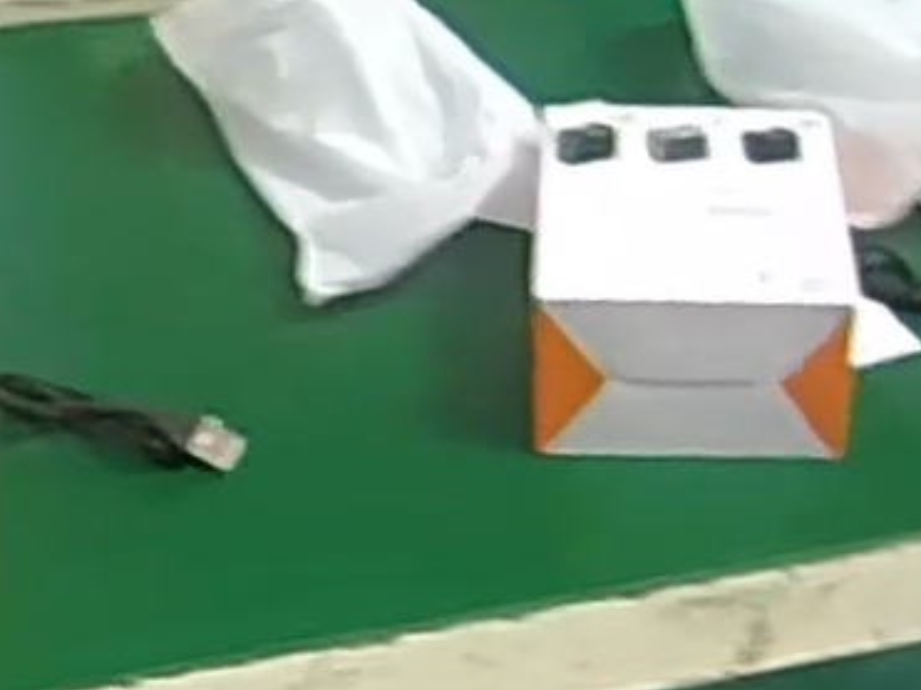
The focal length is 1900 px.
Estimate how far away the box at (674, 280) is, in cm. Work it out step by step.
Opposite edges: (692, 105), (692, 458)
Real size ≈ 11.7 cm
Apparent size = 458 − 105 = 353 px
Distance = focal length × real size / apparent size = 1900 × 11.7 / 353 = 63.0 cm
